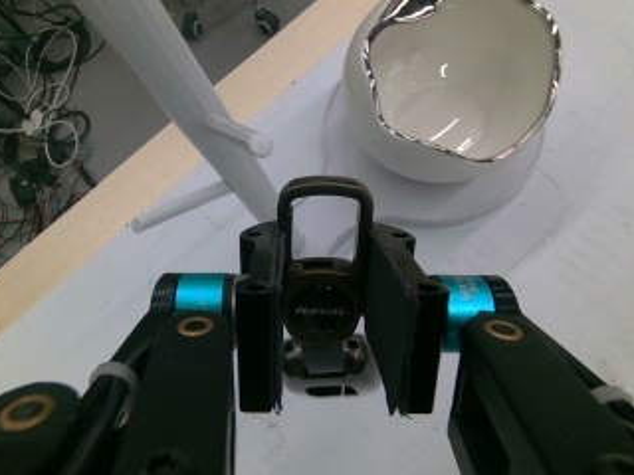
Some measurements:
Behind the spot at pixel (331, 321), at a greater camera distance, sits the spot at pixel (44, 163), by 111.4 centimeters.
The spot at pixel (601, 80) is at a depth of 35.5 centimeters.
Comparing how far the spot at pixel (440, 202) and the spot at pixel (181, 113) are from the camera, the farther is the spot at pixel (440, 202).
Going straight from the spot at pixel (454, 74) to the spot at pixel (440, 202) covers 9.7 centimeters.
